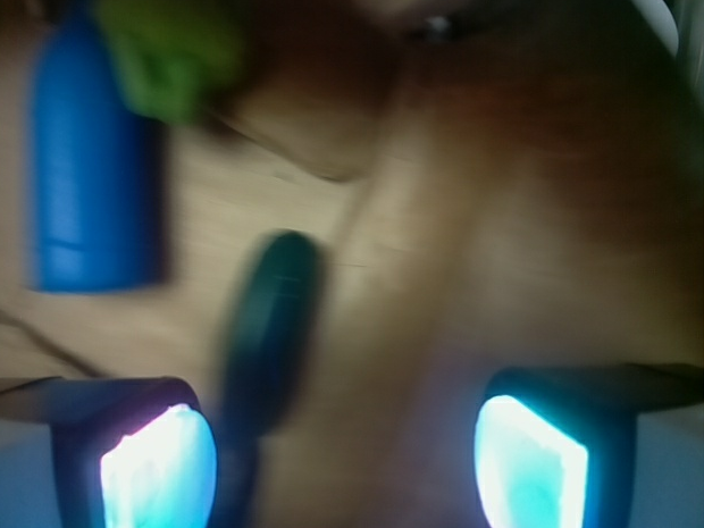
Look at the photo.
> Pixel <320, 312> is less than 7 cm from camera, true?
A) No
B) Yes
A) No
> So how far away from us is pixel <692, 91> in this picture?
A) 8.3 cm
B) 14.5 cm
B) 14.5 cm
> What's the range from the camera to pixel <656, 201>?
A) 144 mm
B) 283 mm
A) 144 mm
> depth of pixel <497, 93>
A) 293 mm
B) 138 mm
B) 138 mm
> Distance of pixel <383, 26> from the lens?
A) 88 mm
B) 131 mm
B) 131 mm
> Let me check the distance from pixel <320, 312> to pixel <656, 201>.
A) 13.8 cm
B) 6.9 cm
A) 13.8 cm
